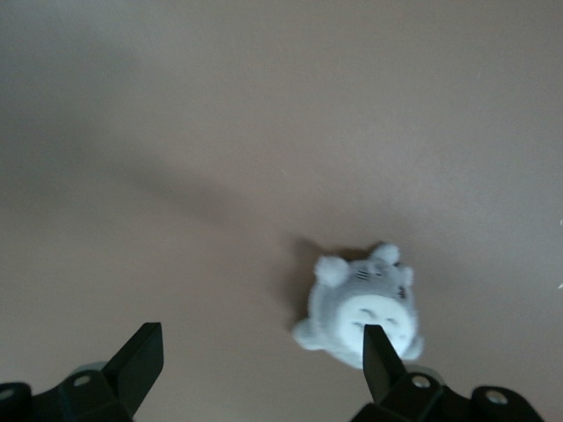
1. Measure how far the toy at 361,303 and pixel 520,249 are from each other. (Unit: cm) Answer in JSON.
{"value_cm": 18.2}
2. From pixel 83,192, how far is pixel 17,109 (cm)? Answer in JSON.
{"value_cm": 7.6}
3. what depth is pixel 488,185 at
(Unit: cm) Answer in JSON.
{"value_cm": 30.3}
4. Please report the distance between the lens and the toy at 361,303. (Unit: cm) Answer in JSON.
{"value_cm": 25.9}
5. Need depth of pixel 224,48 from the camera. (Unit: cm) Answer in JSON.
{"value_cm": 25.8}
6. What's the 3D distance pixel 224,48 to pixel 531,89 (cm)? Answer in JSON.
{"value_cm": 25.5}
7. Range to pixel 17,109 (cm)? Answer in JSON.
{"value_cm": 25.7}
